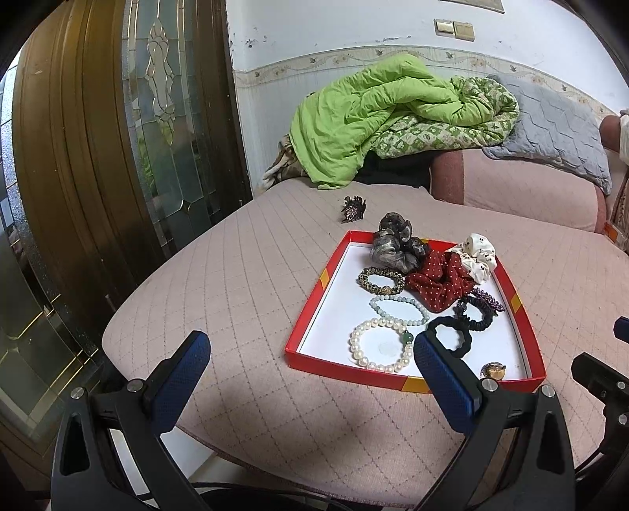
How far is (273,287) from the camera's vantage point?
0.343 metres

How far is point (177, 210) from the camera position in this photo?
2.720ft

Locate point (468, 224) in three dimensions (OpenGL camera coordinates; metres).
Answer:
(0.377, 0.093, -0.492)

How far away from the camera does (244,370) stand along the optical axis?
0.230 meters

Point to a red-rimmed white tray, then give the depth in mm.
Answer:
[315,298], 282 mm

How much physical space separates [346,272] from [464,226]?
35.2 centimetres

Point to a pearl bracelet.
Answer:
[379, 346]

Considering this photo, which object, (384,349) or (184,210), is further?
(184,210)

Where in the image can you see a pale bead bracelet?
[397,309]

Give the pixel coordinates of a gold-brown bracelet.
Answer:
(379, 280)

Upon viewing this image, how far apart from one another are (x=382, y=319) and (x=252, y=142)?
1163mm

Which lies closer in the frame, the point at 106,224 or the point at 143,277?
the point at 106,224

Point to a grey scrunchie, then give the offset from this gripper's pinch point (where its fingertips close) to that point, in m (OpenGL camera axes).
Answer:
(395, 246), offset (0.115, 0.058, -0.192)

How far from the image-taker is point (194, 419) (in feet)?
0.609

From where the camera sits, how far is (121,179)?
1.845 ft

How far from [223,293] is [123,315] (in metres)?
0.216

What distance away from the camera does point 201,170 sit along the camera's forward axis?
902mm

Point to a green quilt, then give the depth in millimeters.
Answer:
(377, 118), 674 millimeters

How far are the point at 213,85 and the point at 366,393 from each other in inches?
47.84

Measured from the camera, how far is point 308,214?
58.2cm

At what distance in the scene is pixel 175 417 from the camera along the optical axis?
6.5 centimetres

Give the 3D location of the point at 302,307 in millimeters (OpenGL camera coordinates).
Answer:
(-13, -56, -304)
